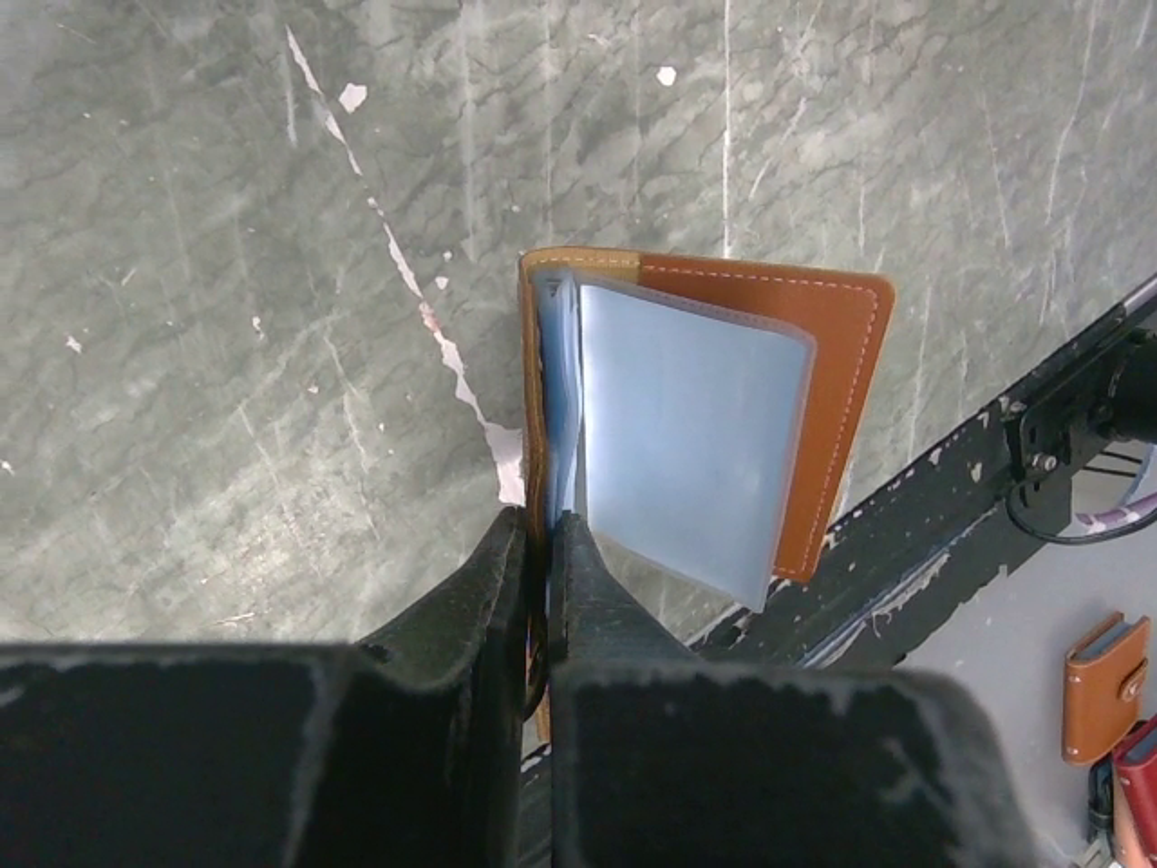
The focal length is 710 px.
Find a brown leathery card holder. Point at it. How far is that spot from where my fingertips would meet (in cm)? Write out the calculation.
Where the fingertips would meet: pixel (582, 528), depth ~ 14.9 cm
Brown leathery card holder: pixel (1107, 664), depth ~ 50.4 cm
Forward = object depth - fingertip depth = 50.4 - 14.9 = 35.5 cm
Right of the fingertips ~ 38.1 cm
Down from the fingertips ~ 14.4 cm
Total distance = sqrt(forward**2 + right**2 + down**2) = sqrt(35.5**2 + 38.1**2 + 14.4**2) = 54.0 cm
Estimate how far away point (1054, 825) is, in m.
0.561
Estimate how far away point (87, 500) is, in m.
0.204
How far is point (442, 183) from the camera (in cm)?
22.8
